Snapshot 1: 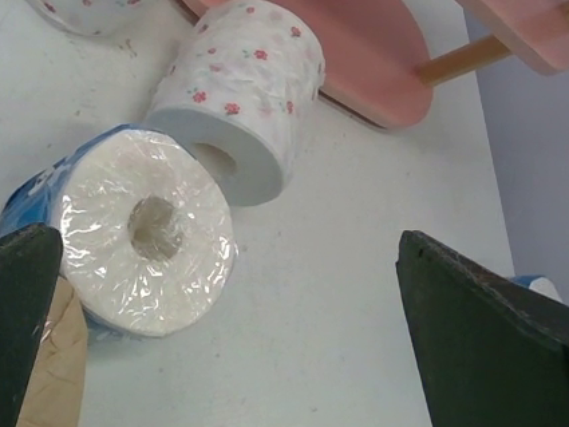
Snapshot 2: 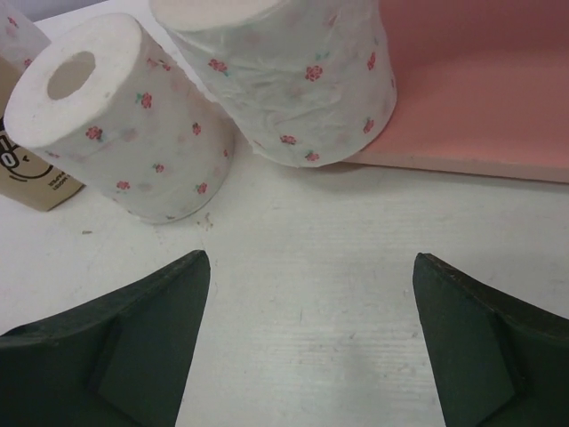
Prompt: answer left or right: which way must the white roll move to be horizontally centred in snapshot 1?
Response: right

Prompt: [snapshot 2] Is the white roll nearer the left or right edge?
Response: left

